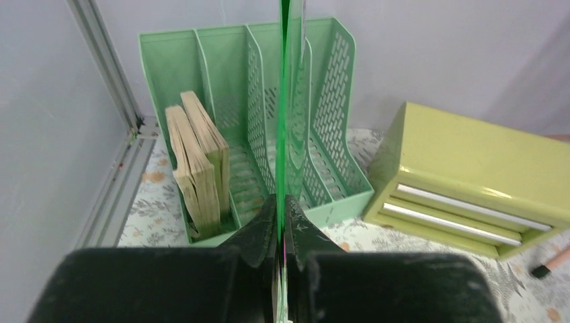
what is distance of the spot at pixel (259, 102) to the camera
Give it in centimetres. 48.5cm
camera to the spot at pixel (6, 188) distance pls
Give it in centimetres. 37.3cm
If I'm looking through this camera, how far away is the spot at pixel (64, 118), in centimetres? 46.9cm
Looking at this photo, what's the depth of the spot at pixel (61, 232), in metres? 0.477m
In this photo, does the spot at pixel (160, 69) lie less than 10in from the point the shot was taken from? No
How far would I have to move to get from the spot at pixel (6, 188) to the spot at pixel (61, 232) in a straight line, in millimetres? 132mm
